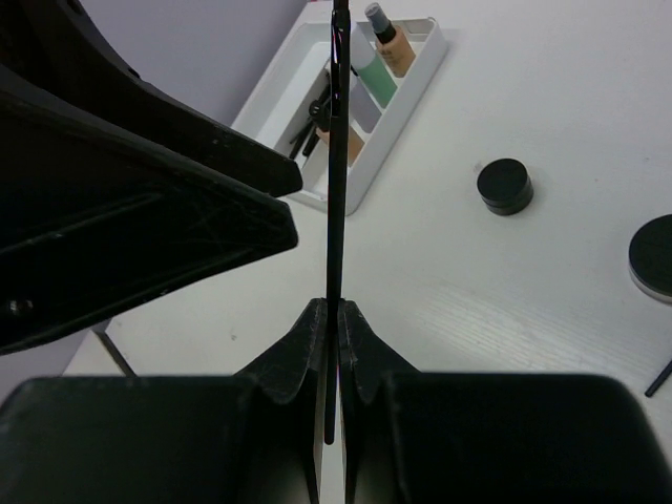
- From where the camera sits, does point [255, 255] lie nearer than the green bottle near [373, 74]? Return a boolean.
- true
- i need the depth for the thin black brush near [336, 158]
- 12.9 centimeters
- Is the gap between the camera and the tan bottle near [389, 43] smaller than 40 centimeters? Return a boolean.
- false
